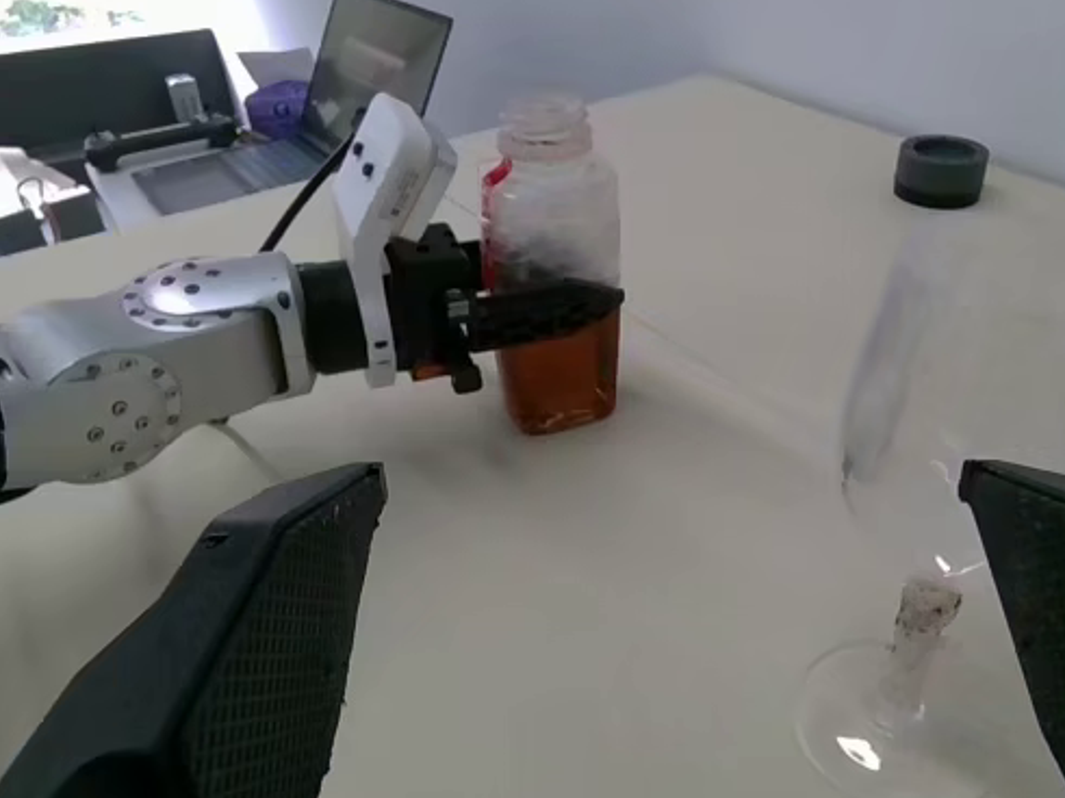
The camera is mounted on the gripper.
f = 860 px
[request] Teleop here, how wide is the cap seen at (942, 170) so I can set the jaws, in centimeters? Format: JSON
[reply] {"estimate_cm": 5.6}
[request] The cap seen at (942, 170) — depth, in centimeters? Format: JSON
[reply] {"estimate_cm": 58.2}
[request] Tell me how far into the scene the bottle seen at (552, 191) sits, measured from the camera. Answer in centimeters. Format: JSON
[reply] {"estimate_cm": 34.3}
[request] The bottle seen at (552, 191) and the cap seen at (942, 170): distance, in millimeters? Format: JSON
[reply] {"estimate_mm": 360}
